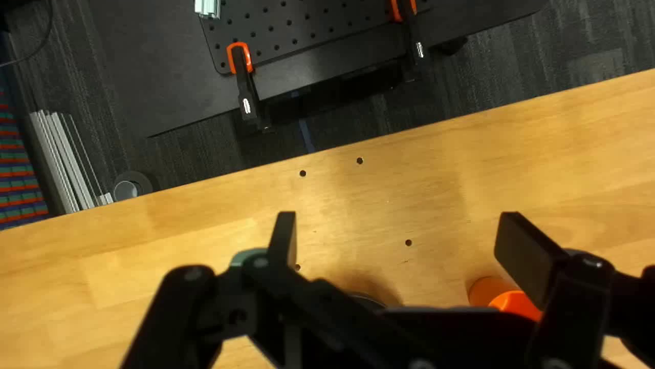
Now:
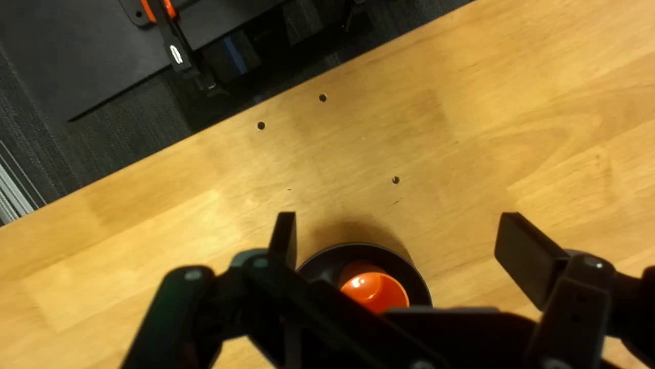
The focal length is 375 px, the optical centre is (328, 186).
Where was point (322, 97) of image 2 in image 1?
[359, 160]
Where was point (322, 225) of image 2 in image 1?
[336, 267]
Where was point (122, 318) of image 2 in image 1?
hidden
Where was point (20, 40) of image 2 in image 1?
[124, 66]
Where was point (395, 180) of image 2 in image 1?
[408, 243]
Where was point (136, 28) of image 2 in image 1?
[218, 75]
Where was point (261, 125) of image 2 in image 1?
[302, 173]
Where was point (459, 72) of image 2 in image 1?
[483, 161]
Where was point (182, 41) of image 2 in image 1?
[253, 92]
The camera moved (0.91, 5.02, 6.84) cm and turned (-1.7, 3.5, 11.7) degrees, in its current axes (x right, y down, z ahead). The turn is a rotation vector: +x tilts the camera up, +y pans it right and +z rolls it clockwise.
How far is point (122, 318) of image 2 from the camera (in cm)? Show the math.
In image 1: hidden, so can't triangulate
Depth by eye ≈ 47.3 cm
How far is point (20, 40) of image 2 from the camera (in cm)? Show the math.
In image 1: (124, 66)
Lens distortion: small
Without the rotation = (124, 66) rotated by (1.7, -3.5, -11.7) degrees = (69, 97)
Disparity in y = 97 − 40 = 57 px
Pixels from centre = 97 − 186 = -89 px
Depth = (focal length × move down − pixels from centre × move ahead) ÷ disparity = (375 × 5.02 − (-89) × 6.84) ÷ 57 = (1882.5 − (-608.76)) ÷ 57 = 2491.26 ÷ 57 = 43.7 cm
